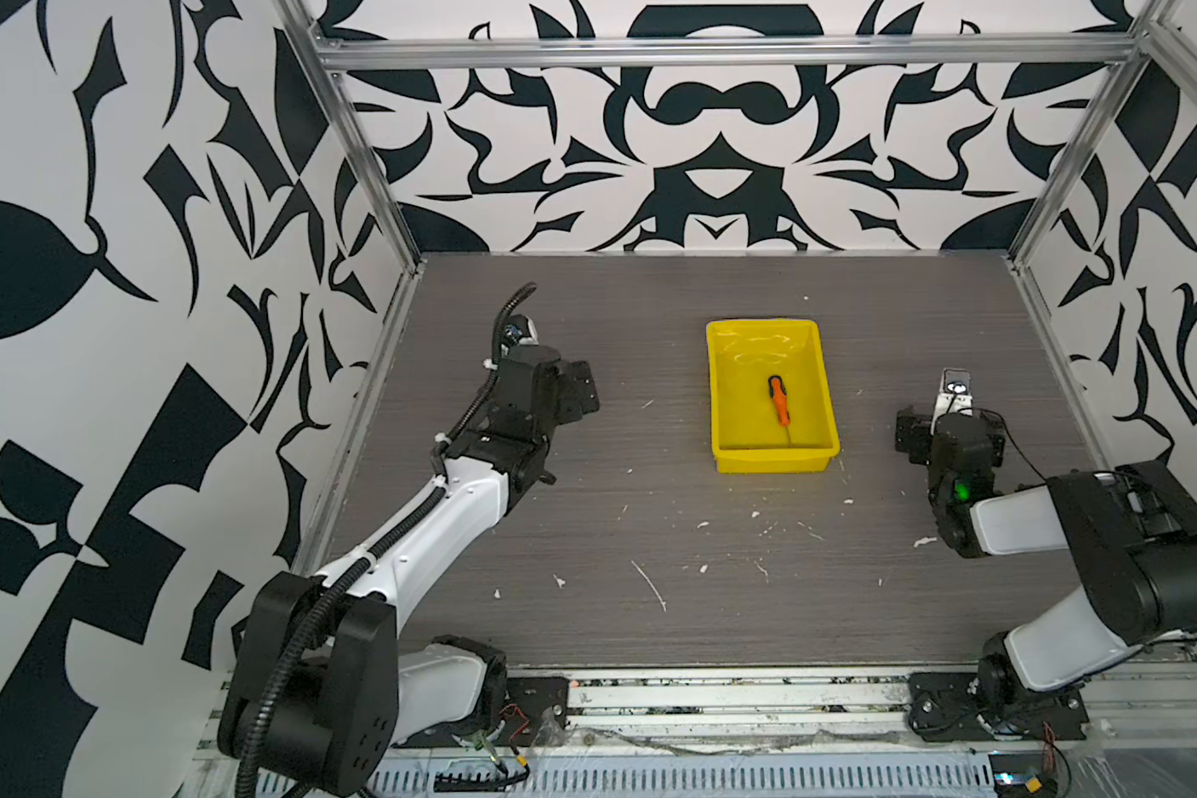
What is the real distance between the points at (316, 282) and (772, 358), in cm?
73.2
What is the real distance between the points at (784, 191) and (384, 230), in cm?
74.2
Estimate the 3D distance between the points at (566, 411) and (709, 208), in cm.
54.2
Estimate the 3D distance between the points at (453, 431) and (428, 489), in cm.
11.7
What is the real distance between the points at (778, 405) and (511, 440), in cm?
48.3
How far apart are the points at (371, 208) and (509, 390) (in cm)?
68.4
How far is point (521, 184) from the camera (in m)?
1.154
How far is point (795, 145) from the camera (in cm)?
110.8
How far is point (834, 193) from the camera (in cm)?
118.0
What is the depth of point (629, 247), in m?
1.273
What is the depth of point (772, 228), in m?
1.240
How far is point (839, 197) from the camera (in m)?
1.184
